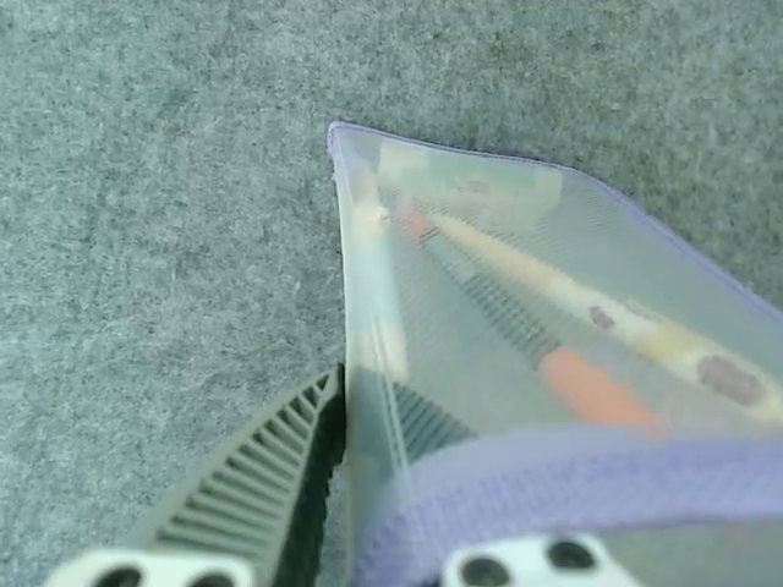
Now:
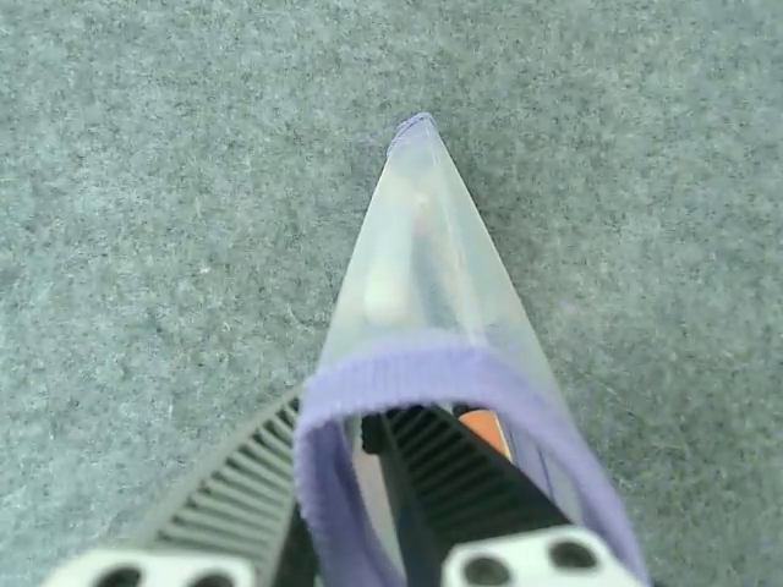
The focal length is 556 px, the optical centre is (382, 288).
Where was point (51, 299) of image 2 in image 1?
[214, 136]
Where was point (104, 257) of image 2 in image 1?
[282, 109]
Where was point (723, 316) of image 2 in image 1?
out of view
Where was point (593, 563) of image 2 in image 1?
on the gripper
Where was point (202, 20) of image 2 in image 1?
out of view
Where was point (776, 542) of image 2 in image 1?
out of view
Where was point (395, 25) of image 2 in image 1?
out of view
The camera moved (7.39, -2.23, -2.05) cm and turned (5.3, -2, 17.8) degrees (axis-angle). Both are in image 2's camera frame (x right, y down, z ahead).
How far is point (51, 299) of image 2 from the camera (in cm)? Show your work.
Same point in image 1: (214, 136)
Lens distortion: small
Corrected for the turn = (214, 136) rotated by (-5.3, 2, -17.8) degrees = (208, 244)
Disparity in x = 208 - 51 = 157 px
Pixels from centre = 208 - 382 = -174 px
Depth = (focal length × move right - pixels from centre × move ahead) / disparity = (556 × 7.39 - (-174) × (-2.05)) / 157 = (4108.84 - 356.7) / 157 = 3752.14 / 157 = 23.9 cm
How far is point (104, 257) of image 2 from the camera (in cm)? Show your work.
Same point in image 1: (282, 109)
Lens distortion: small
Corrected for the turn = (282, 109) rotated by (-5.3, 2, -17.8) degrees = (263, 199)
Disparity in x = 263 - 104 = 159 px
Pixels from centre = 263 - 382 = -119 px
Depth = (focal length × move right - pixels from centre × move ahead) / disparity = (556 × 7.39 - (-119) × (-2.05)) / 159 = (4108.84 - 243.95) / 159 = 3864.89 / 159 = 24.3 cm
